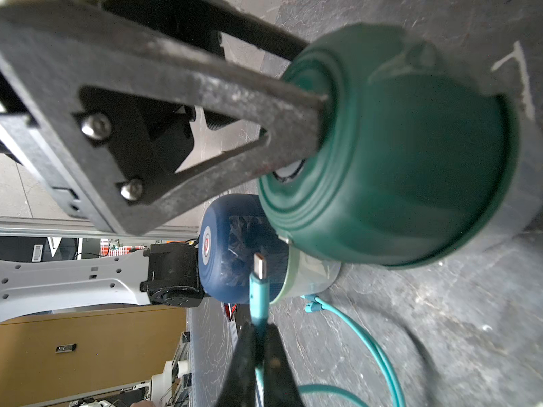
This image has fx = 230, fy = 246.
Looking at point (273, 385) and point (206, 355), what sits nearer the lens is point (273, 385).
Of point (265, 286) and point (460, 367), nearest the camera position is point (265, 286).
Point (316, 190) appears at a camera distance of 7 cm.
The picture puts point (383, 280) at a depth of 17 cm.
Looking through the camera, point (429, 90) is about 7 cm away.
